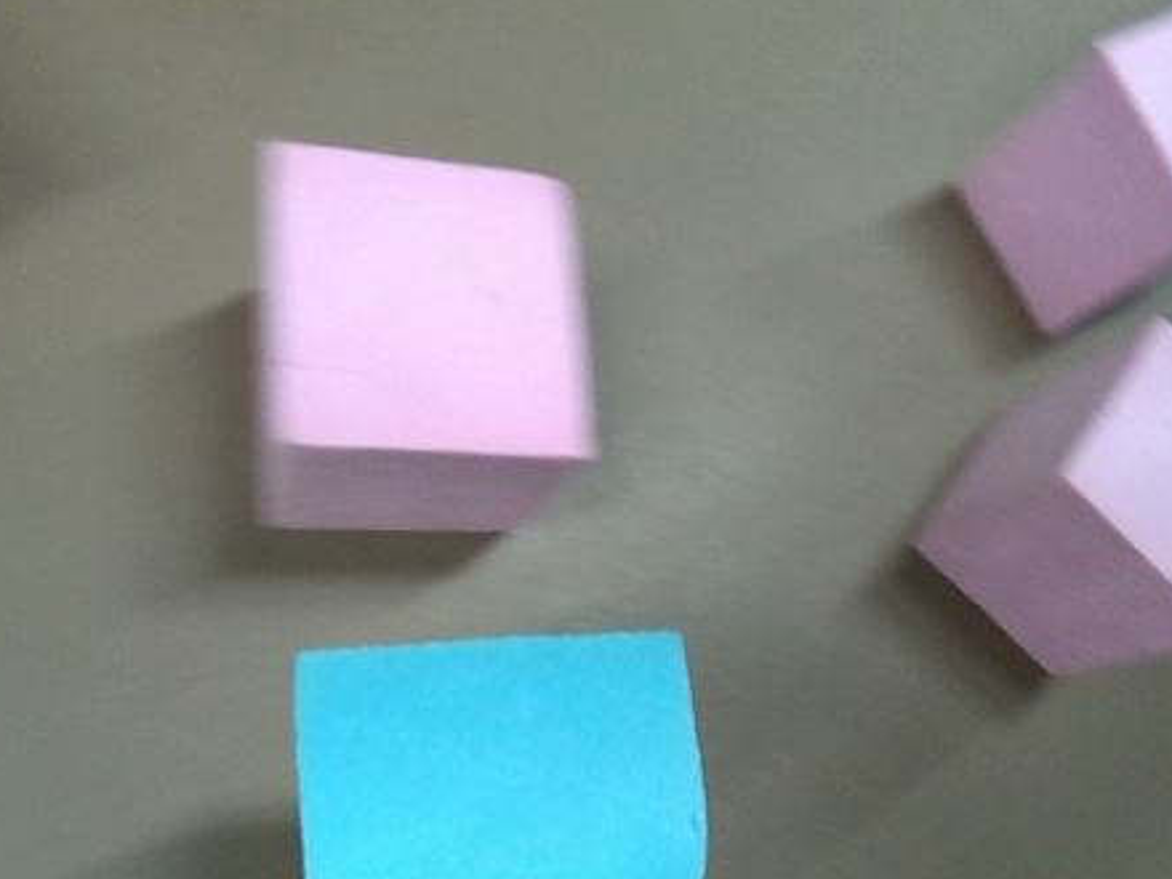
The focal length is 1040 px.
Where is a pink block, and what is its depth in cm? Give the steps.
Position in the image: (427, 342)
Endpoints: (263, 336), (585, 339)
Span in the image = sqrt((585 - 263)^2 + (339 - 336)^2) = 322 px
True span: about 6.3 cm
Distance = focal length * true span / span in the image = 1040 * 6.3 / 322 = 20.3 cm
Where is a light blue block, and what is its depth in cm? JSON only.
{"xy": [502, 808], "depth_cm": 13.9}
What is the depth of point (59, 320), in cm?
23.8
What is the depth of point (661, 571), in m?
0.272
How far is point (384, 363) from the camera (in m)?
0.197
